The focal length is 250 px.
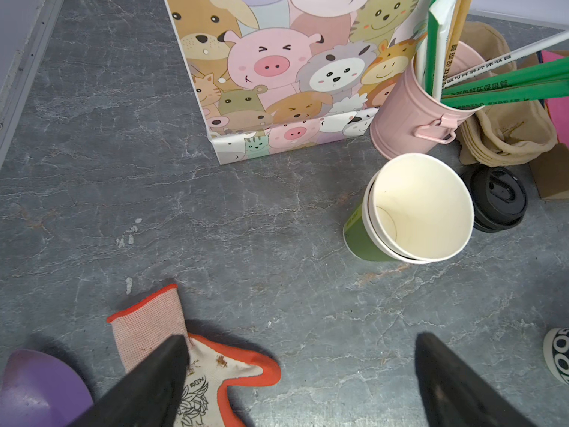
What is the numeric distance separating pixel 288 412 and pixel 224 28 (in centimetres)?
32.7

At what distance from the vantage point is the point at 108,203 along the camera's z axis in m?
0.310

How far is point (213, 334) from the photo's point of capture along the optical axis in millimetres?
283

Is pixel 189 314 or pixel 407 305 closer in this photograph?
pixel 189 314

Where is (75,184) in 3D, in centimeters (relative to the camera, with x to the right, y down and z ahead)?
(-24.9, -3.4, 31.3)

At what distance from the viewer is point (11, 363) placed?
249 millimetres

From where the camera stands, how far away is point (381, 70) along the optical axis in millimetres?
236

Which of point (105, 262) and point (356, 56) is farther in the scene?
point (105, 262)

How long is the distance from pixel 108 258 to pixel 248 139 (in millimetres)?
202

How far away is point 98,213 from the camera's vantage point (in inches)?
12.05

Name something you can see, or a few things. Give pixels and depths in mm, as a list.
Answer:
- stacked green cups [415, 207]: 268 mm

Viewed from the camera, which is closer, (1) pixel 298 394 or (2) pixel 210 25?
(2) pixel 210 25

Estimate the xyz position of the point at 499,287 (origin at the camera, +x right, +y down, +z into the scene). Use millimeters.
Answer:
(284, 92, 323)

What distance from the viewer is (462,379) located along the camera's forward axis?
2.75 inches

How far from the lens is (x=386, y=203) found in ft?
0.976

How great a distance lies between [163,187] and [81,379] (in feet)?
0.656

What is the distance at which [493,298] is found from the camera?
318 millimetres

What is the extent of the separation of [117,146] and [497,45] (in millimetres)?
546
